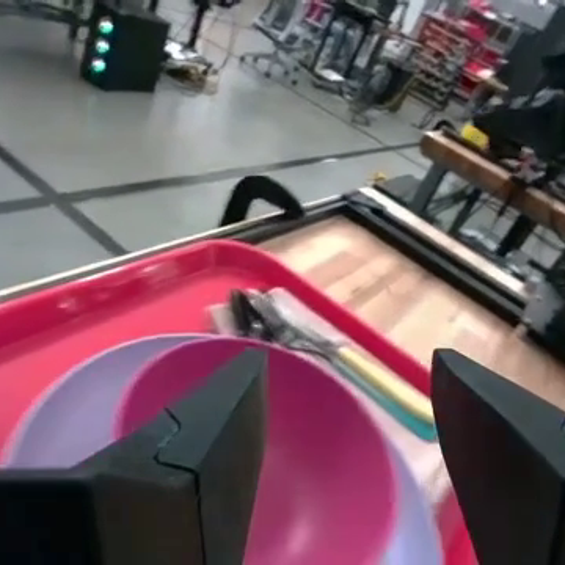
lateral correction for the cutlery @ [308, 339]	Left
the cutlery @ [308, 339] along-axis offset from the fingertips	33.3cm
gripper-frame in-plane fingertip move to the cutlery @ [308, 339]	Left: 1.4cm; down: 15.2cm
